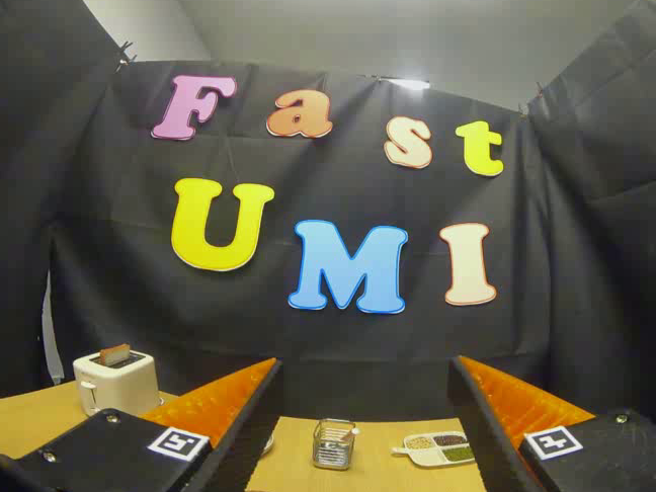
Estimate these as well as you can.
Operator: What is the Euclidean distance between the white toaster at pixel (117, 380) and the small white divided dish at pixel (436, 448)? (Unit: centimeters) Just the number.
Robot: 67
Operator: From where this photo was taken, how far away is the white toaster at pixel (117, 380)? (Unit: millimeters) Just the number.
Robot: 527
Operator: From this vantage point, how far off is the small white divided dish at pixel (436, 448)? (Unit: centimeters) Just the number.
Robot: 54
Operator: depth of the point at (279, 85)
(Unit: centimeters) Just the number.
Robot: 113
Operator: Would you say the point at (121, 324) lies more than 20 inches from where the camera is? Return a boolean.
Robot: true
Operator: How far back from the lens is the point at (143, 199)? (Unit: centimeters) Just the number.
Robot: 98
